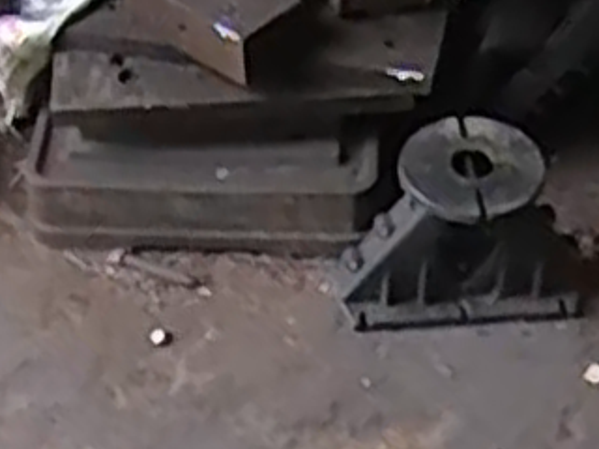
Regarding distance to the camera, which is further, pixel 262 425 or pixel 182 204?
pixel 182 204

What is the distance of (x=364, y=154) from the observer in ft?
4.040

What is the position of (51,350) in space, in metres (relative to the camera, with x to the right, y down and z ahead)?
(-0.222, 0.113, 1.161)

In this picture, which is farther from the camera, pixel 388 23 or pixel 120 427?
pixel 388 23

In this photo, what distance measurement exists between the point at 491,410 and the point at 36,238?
0.463 m

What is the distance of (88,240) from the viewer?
1235 millimetres

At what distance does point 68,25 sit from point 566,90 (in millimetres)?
472

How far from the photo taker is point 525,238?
1.161 meters

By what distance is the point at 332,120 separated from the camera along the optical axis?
1215 millimetres

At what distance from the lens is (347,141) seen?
1.230 metres

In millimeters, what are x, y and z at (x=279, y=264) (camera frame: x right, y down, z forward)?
(-19, 38, 1229)

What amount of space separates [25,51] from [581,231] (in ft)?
1.834

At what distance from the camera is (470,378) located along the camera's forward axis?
1.128 meters

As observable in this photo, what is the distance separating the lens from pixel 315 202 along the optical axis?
1.238 m

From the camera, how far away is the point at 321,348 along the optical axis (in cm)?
115.4

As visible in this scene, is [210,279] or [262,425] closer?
[262,425]

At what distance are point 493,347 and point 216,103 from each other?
0.332 m

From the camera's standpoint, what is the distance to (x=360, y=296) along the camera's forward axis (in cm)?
115.2

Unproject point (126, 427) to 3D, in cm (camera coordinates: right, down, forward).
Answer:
(-14.8, 17.3, 110.3)

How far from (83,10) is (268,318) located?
0.340 metres
